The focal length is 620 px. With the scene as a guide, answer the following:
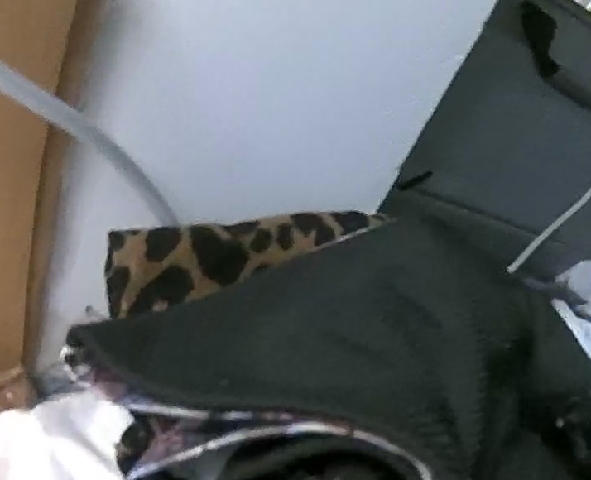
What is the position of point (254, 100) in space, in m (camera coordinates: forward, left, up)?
(0.282, 0.020, 0.066)

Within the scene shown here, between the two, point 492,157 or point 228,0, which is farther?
point 492,157

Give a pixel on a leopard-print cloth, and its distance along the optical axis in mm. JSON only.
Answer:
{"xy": [218, 254], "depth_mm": 268}

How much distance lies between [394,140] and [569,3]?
0.37 metres

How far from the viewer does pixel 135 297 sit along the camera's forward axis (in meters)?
0.25

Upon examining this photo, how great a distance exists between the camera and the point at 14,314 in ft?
0.89

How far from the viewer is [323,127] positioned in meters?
0.32

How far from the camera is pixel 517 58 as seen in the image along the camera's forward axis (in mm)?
572

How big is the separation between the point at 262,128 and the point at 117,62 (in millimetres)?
84

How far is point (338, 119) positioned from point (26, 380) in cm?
21.0

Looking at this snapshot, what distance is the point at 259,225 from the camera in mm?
284

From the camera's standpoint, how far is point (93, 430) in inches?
9.99

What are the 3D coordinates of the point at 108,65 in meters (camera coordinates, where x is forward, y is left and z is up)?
(0.235, 0.075, 0.074)

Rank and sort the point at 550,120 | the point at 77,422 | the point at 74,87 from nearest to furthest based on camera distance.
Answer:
the point at 74,87
the point at 77,422
the point at 550,120

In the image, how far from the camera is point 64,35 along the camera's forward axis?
19.6 centimetres

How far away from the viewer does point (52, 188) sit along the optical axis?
0.800 ft

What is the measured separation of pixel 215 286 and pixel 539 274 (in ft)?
1.70

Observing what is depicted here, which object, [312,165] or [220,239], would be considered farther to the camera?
[312,165]

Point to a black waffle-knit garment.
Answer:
[367, 344]
